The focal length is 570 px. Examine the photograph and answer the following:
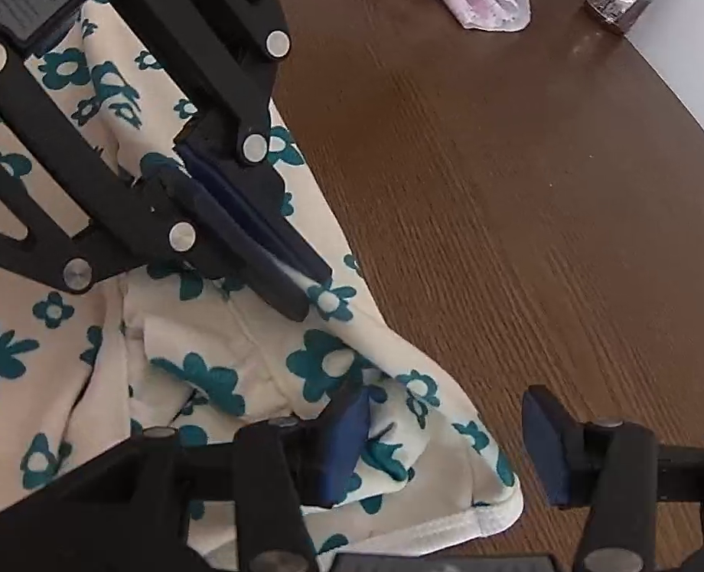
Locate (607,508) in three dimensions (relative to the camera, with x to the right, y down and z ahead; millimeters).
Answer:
(32, 29, 65)

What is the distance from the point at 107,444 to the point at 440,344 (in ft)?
0.439

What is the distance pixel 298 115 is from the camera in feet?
0.901

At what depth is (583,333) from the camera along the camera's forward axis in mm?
256

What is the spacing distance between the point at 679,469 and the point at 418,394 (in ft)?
0.311

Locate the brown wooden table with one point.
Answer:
(564, 201)

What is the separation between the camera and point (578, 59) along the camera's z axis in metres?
0.459

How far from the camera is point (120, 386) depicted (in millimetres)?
150

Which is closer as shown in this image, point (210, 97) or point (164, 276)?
point (210, 97)

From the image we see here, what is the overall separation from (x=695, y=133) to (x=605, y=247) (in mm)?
287

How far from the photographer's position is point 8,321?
0.526 ft

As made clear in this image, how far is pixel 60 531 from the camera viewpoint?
6.1 centimetres

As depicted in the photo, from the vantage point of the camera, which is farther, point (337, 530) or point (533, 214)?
point (533, 214)

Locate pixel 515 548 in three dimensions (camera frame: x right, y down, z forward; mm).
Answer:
(55, 94, 182)

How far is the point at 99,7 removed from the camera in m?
0.245

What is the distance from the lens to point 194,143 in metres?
0.141

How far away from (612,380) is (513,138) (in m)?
0.164

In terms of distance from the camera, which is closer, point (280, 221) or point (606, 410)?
point (280, 221)
